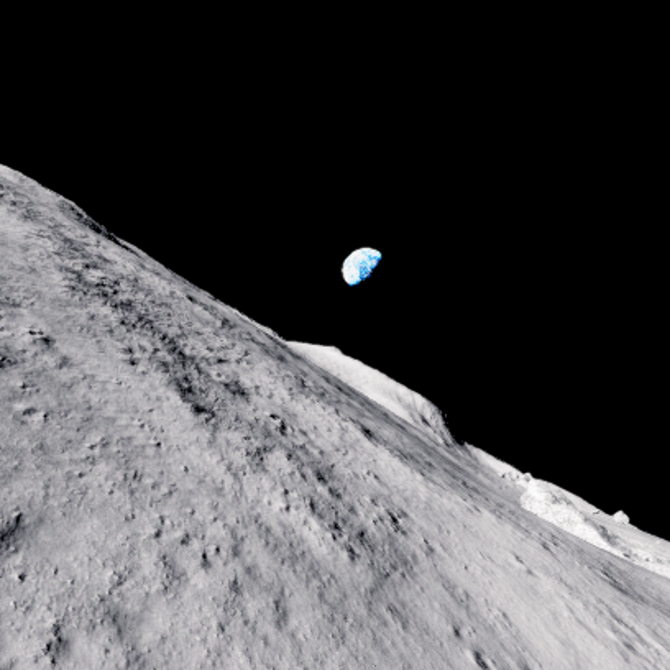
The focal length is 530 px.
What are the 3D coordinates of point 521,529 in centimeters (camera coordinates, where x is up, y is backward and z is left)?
(-1296, -3368, -1230)

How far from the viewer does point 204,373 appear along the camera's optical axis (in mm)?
28022

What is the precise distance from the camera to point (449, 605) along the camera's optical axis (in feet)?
53.4

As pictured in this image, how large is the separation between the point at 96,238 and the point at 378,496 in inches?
2275

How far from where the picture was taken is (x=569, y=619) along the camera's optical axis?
802 inches

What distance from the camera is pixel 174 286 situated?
6759cm

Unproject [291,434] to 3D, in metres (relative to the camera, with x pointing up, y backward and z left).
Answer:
(-5.09, -26.00, 2.17)

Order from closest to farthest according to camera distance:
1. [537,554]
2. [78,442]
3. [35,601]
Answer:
[35,601] → [78,442] → [537,554]

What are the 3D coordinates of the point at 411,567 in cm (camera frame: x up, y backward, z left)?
(-812, -1762, -265)

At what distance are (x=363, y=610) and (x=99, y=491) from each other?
7.35 m

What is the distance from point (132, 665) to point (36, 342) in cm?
1350

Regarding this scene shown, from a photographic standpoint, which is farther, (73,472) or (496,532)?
(496,532)

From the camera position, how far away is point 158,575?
34.3ft

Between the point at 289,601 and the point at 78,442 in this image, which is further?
the point at 78,442

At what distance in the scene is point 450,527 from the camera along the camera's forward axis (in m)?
24.8

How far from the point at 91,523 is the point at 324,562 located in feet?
22.1

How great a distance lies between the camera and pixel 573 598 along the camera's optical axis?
23.4 m

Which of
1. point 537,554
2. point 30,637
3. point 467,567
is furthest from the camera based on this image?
point 537,554

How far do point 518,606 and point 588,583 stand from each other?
1118 cm

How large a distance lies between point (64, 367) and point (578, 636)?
69.5 feet

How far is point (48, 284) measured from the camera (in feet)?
87.6

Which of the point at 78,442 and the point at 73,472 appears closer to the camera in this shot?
the point at 73,472

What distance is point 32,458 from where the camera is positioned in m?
11.8
